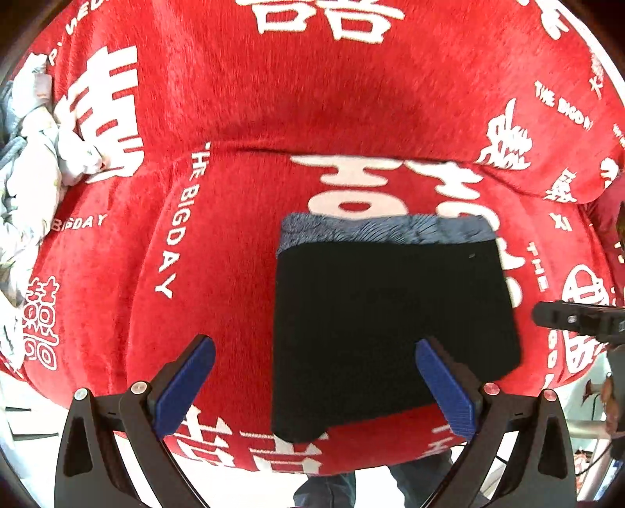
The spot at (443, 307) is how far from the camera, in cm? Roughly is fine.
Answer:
~21 centimetres
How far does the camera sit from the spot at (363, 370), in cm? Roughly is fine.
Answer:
~19 centimetres
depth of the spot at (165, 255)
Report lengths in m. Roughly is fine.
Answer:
~0.29 metres
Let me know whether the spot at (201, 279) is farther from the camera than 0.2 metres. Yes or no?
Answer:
yes
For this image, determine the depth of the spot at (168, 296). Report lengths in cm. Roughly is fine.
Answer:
~27 centimetres
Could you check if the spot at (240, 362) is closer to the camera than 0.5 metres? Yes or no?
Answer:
yes
